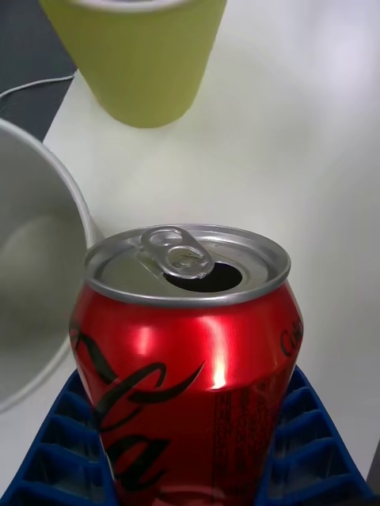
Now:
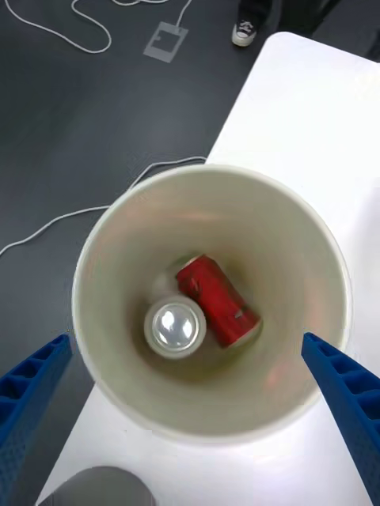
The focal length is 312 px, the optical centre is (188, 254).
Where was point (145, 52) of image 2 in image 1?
out of view
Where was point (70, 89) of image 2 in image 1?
out of view
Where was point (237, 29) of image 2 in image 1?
out of view
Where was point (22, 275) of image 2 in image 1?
out of view
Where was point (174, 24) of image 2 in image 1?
out of view
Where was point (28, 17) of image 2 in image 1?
out of view
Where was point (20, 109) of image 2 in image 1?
out of view
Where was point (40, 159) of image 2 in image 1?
out of view
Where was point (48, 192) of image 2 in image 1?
out of view
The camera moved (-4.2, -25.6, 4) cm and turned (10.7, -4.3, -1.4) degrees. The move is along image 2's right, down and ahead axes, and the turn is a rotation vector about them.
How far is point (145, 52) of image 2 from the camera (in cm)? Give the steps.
In image 1: out of view, so can't triangulate
Estimated depth ≈ 158.6 cm
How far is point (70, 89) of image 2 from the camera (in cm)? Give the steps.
In image 1: out of view, so can't triangulate
Estimated depth ≈ 151.7 cm
